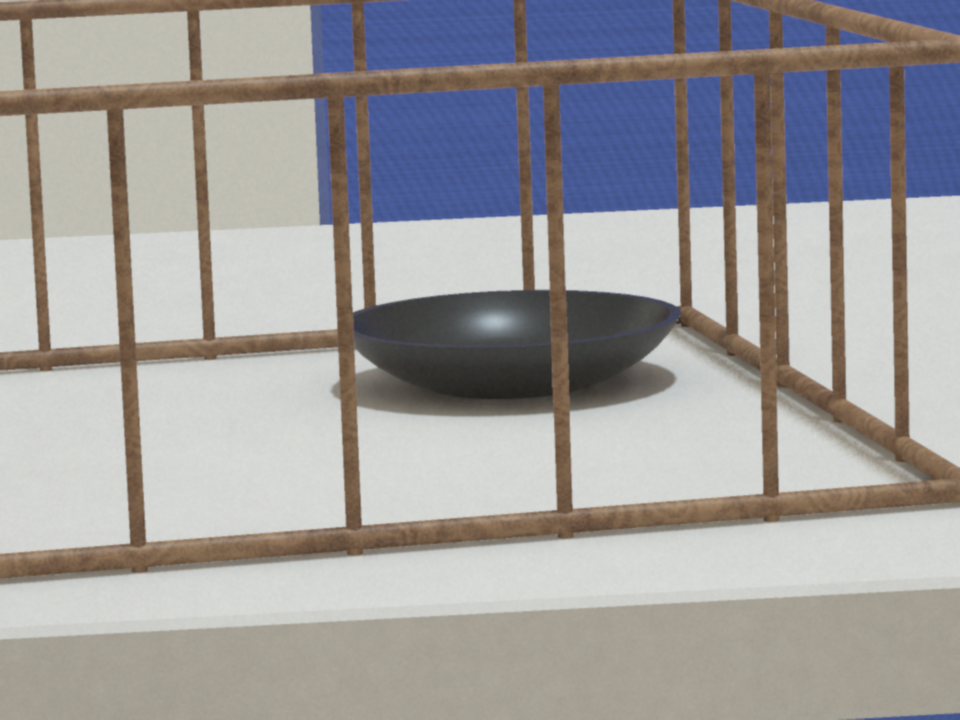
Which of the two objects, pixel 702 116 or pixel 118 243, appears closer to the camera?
pixel 118 243

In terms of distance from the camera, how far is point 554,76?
791 millimetres

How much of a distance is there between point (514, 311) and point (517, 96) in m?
0.068

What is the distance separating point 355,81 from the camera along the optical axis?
78.3 cm

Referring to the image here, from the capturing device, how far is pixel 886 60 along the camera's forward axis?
31.72 inches

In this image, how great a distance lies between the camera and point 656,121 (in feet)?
6.288

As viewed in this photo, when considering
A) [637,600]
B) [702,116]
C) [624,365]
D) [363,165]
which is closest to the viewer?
[637,600]

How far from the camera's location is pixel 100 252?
1283mm

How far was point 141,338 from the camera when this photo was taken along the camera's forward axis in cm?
109.8

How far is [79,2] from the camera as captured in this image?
1.031 m

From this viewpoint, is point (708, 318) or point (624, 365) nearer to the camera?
point (624, 365)

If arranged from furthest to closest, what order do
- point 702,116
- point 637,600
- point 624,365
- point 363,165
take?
point 702,116 → point 363,165 → point 624,365 → point 637,600

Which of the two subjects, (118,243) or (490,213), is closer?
(118,243)

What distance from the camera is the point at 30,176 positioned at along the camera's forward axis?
1037 millimetres

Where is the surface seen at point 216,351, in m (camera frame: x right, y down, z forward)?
(-0.077, -0.002, 1.055)

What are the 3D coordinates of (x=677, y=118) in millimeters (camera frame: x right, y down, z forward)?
(59, -72, 1073)

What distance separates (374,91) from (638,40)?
1.134m

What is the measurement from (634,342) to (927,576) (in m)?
0.216

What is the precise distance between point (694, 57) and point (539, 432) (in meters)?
0.163

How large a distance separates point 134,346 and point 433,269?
43.6 cm

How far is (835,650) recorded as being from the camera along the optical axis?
29.96 inches

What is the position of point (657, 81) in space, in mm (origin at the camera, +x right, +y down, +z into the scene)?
(95, -148, 1913)

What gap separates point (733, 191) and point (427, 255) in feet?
0.791
